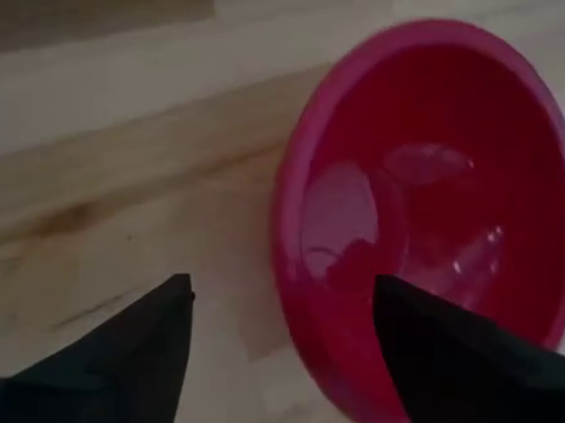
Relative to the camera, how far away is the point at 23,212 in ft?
0.373

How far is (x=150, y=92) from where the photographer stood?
0.132 metres

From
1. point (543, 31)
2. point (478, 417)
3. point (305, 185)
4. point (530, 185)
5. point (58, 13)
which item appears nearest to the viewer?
point (478, 417)

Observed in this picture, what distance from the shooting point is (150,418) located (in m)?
0.072

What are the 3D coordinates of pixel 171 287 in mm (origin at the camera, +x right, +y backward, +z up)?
(-25, -92, -17)

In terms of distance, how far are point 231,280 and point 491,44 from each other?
0.349ft

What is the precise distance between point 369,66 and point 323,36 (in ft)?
0.216

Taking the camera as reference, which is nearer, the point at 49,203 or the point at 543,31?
the point at 49,203

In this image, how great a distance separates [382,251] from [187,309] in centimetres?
8.5

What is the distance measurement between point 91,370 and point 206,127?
0.098 m

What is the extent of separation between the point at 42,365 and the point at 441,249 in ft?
0.453

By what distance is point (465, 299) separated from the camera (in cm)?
15.4

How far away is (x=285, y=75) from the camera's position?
15.5cm

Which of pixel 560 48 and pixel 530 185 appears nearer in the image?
pixel 530 185

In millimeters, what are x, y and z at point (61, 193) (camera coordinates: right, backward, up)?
(-65, -118, 5)

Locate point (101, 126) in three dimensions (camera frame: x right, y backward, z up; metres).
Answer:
(-0.055, -0.124, 0.026)

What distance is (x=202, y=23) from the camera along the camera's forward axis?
141mm

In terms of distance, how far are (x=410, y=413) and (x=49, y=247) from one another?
0.103 meters

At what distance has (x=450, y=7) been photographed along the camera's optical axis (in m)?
0.197

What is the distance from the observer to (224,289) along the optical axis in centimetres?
14.2

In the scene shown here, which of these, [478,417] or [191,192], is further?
[191,192]

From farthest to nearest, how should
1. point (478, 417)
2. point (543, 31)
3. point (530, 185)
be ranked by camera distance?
1. point (543, 31)
2. point (530, 185)
3. point (478, 417)

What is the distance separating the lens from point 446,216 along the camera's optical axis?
159mm
